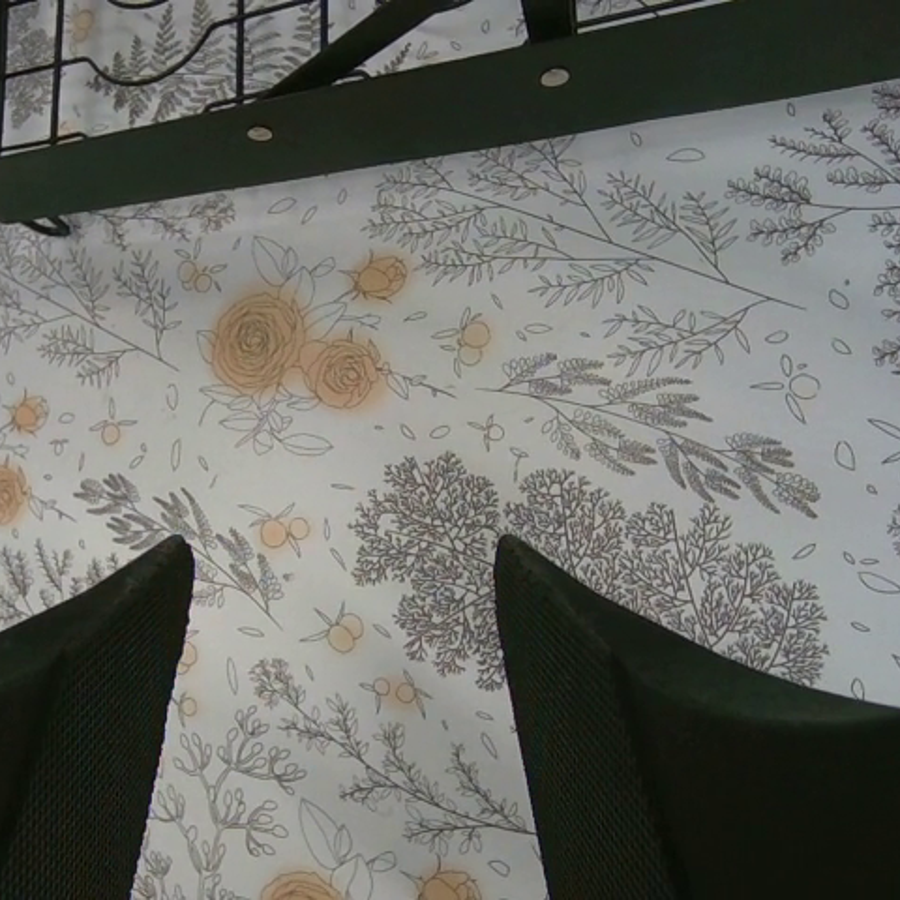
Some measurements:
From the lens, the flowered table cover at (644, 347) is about 24.6 cm away.
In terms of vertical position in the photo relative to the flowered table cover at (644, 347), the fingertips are further down.
